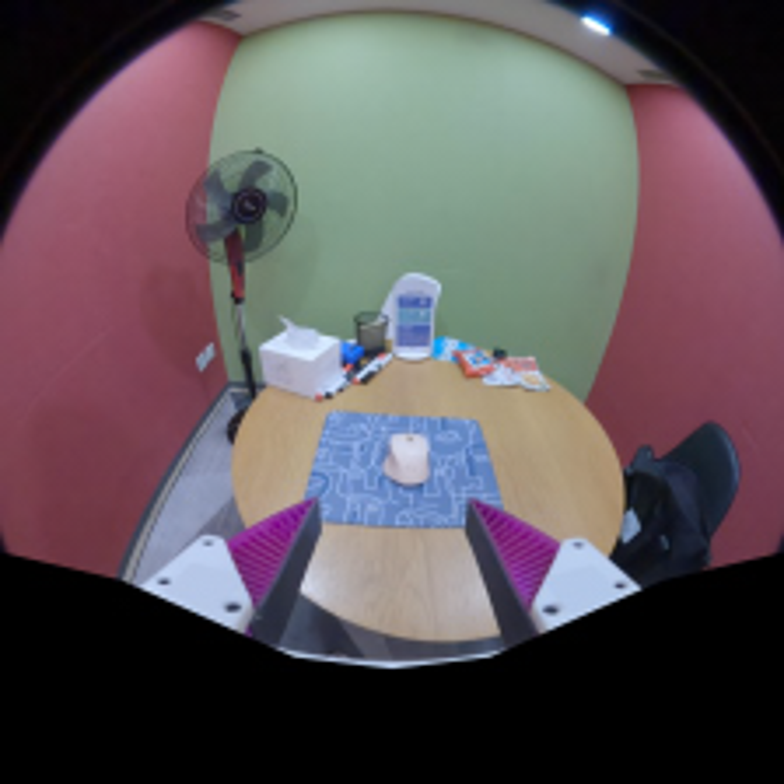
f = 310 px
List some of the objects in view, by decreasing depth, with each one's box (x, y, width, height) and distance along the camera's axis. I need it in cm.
1. snack packet: [430, 336, 42, 28], 87.4 cm
2. black standing fan: [186, 150, 112, 249], 79.7 cm
3. snack packet: [455, 346, 42, 32], 76.2 cm
4. small blue object: [343, 343, 21, 21], 72.7 cm
5. white tissue box: [259, 332, 81, 67], 60.7 cm
6. white computer mouse: [382, 434, 48, 52], 45.1 cm
7. blue patterned mat: [304, 413, 196, 115], 44.9 cm

